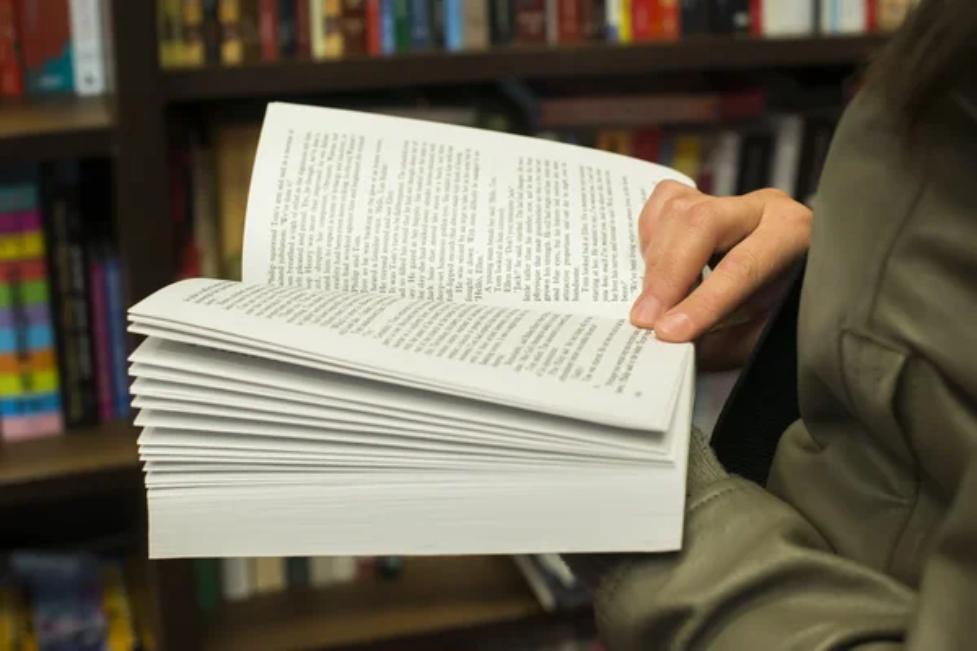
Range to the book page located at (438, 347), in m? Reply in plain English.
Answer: The book page located at (438, 347) sits 0.596 metres from the camera.
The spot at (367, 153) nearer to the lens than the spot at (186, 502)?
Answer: No.
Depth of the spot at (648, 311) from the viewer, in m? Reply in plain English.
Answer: The image puts the spot at (648, 311) at a depth of 0.642 metres.
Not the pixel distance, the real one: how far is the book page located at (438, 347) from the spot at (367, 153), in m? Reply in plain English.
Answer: The estimated distance from the spot at (367, 153) to the book page located at (438, 347) is 0.137 metres.
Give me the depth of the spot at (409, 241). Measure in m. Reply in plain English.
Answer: The spot at (409, 241) is at a depth of 0.675 metres.
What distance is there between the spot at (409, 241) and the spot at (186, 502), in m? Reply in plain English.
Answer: Measured in 3D, the distance from the spot at (409, 241) to the spot at (186, 502) is 0.147 metres.
